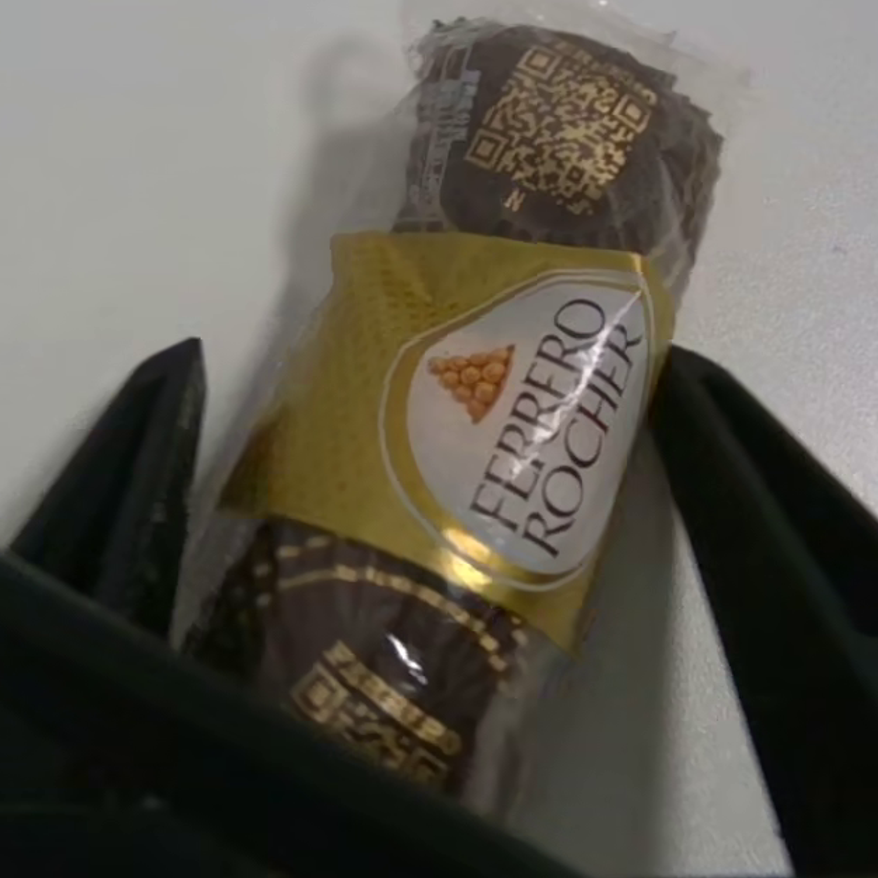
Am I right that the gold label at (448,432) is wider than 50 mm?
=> no
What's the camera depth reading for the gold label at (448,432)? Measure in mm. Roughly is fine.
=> about 94 mm
